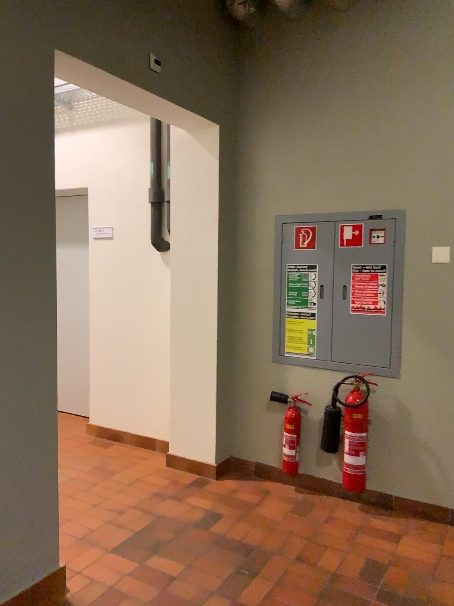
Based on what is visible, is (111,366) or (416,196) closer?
(416,196)

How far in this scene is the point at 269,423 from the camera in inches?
132

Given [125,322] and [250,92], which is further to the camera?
[125,322]

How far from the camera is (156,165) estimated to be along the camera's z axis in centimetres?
343

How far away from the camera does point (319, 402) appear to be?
10.3 feet

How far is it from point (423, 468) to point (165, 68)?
2.62 meters

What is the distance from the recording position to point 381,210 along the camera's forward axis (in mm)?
2896

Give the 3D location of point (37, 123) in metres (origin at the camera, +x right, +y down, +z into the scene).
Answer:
(-0.75, -0.69, 2.01)

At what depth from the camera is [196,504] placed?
2955 millimetres

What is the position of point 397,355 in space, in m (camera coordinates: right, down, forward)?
(0.98, 0.34, 2.88)

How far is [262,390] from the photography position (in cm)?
335

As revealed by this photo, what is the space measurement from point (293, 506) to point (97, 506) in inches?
44.9

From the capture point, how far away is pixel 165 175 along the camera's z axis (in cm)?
344

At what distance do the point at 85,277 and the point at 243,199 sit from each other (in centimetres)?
167

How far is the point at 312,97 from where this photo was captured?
3070 millimetres

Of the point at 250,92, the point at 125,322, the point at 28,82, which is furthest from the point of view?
the point at 125,322

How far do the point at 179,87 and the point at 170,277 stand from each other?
1231 millimetres

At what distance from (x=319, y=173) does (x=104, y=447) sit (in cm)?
253

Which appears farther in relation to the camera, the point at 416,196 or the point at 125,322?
the point at 125,322

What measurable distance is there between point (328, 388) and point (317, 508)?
2.30 feet

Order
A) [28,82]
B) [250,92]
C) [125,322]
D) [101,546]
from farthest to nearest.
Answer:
[125,322], [250,92], [101,546], [28,82]

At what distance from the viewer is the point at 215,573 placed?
2.31m

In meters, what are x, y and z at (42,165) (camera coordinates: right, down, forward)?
(-0.74, -0.53, 2.02)
